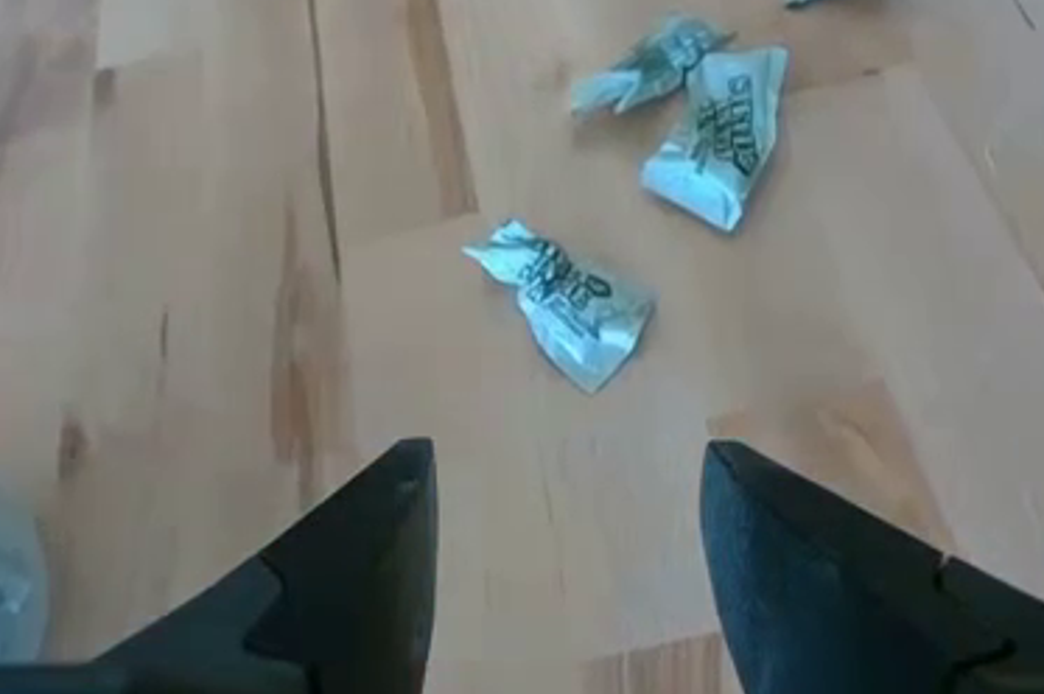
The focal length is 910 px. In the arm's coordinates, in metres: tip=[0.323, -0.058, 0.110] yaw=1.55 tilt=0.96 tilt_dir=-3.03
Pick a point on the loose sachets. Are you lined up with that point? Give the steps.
Loose sachets: pixel (577, 314)
Where the gripper would land if it went straight down: (632, 682)
Gap right in the image ≈ -0.006 m
Gap up in the image ≈ 0.087 m
Image right, in the arm's axes = (cos(yaw), sin(yaw)) = (cos(1.55), sin(1.55)) = (0.021, 1.000)
Image up, in the arm's axes = (-sin(yaw), cos(yaw)) = (-1.000, 0.021)
Move = gap right × image right + gap up × image up = -0.006 × (0.021, 1.000) + 0.087 × (-1.000, 0.021) = (-0.087, -0.004) m
Goal = tip + move = (0.323, -0.058) + (-0.087, -0.004) = (0.236, -0.062) m
Length of the move = √((-0.087)² + (-0.004)²) = 0.087 m
Lined up (within 0.02 m)? 0.087 ≥ 0.02, so no
